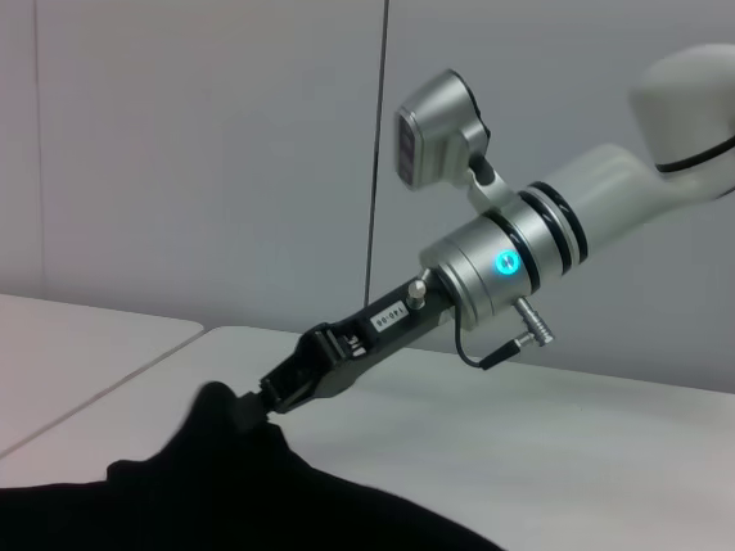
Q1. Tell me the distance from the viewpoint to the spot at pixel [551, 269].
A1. Approximately 47.9 cm.

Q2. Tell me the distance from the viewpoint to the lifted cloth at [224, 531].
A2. Approximately 43.5 cm.

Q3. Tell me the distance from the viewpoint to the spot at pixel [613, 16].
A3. Approximately 74.0 cm.

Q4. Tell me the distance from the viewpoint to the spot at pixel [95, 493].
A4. Approximately 46.9 cm.

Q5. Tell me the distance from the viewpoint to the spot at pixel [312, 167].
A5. Approximately 82.4 cm.

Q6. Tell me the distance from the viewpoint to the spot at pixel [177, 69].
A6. Approximately 83.0 cm.

